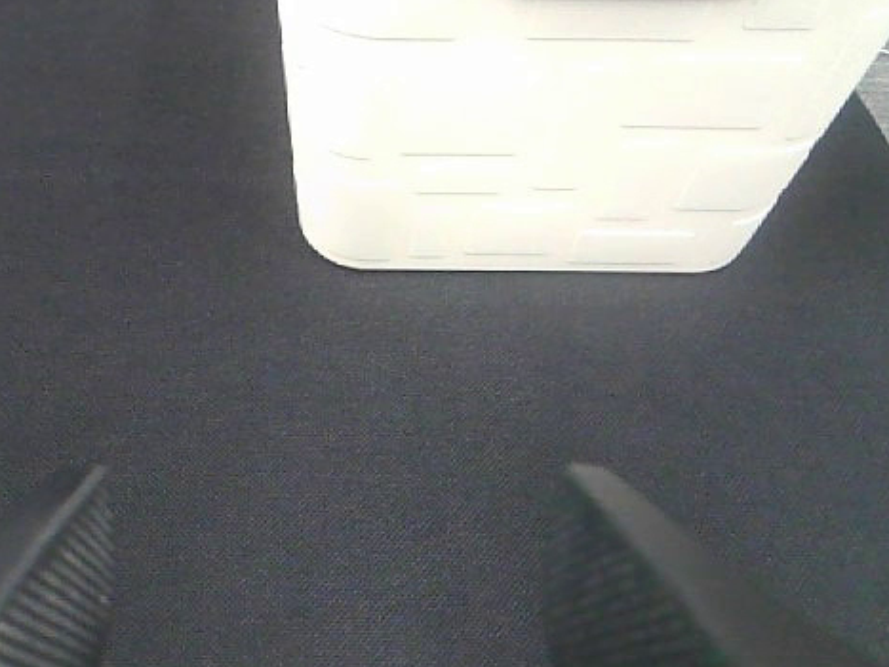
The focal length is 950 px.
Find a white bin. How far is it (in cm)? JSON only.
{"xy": [575, 111], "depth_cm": 36.4}
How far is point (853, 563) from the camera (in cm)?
36.5
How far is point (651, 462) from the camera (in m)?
0.390
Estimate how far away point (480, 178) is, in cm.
39.6
